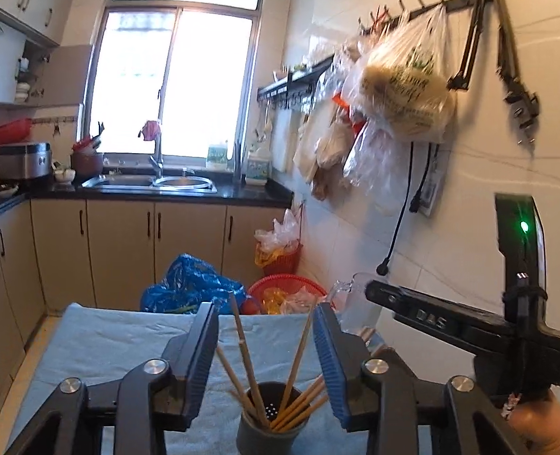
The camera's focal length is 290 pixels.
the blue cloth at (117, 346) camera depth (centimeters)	44
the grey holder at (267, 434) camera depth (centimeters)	26
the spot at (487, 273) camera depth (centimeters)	49
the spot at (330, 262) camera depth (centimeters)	113
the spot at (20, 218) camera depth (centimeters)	100
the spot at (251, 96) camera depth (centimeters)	182
